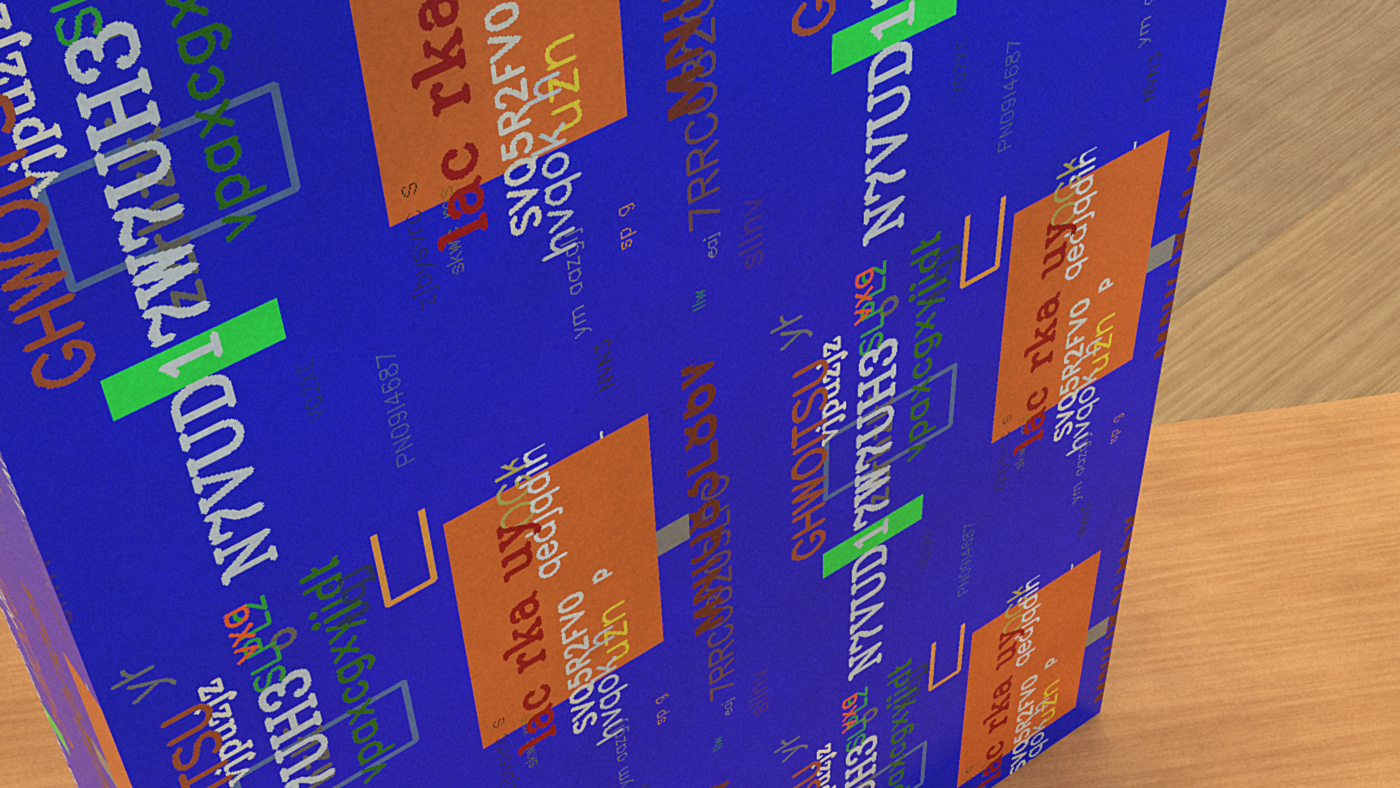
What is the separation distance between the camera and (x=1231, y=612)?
45.6cm

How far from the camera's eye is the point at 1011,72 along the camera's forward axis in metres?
0.29

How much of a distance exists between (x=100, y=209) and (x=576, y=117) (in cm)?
5.9

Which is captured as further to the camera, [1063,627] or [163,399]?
[1063,627]

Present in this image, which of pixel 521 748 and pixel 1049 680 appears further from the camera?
pixel 1049 680

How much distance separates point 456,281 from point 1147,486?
277 mm

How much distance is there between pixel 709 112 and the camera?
25.4 centimetres

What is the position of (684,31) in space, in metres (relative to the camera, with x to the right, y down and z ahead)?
(-0.002, -0.043, 0.243)

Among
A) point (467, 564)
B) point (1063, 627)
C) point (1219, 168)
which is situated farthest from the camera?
point (1219, 168)

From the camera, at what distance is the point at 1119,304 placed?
1.126 ft

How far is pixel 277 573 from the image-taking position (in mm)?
254

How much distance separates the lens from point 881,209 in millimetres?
287

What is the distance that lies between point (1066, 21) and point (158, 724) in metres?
0.15

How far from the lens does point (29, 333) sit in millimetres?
210

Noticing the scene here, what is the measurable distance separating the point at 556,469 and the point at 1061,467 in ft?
0.40

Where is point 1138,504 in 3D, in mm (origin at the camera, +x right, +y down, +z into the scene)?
(102, 26, 480)

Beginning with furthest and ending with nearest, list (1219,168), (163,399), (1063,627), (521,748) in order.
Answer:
1. (1219,168)
2. (1063,627)
3. (521,748)
4. (163,399)

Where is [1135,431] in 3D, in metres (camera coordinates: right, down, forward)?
(0.079, 0.007, 0.373)

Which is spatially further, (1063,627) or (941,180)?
(1063,627)

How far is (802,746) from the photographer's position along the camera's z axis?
14.32 inches

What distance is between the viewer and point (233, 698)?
0.26 m

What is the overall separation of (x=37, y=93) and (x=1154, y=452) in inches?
13.60

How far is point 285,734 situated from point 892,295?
0.348 feet
